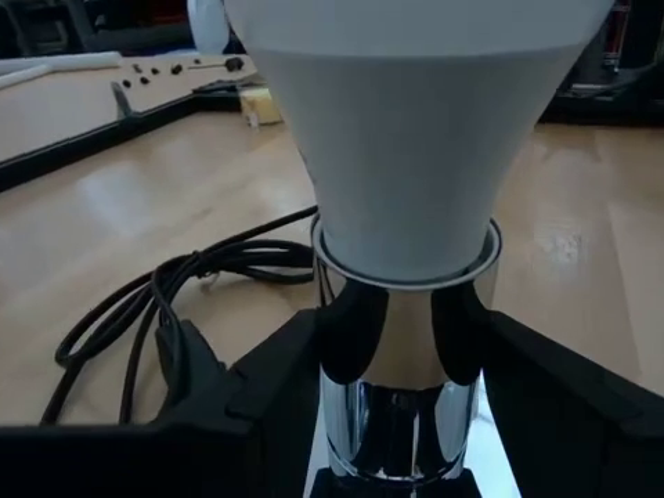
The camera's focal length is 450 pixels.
Operator: Taking the bulb @ <406, 139> as the closer one, how much farther is the chrome socket stem @ <399, 394>? In centimeters, please. Digits only.
Robot: 3.4
Operator: Taking the surface at <439, 176> as the closer one, how much farther is the surface at <256, 162>? In centimeters, please. Digits only.
Robot: 33.9
Operator: Taking the surface at <103, 376> as the closer one, how much farther is the surface at <663, 220>? In centimeters, please. Digits only.
Robot: 6.4
Operator: Taking the surface at <325, 305> as the closer one, how much farther is the surface at <242, 323>? In centimeters, please. Digits only.
Robot: 11.9
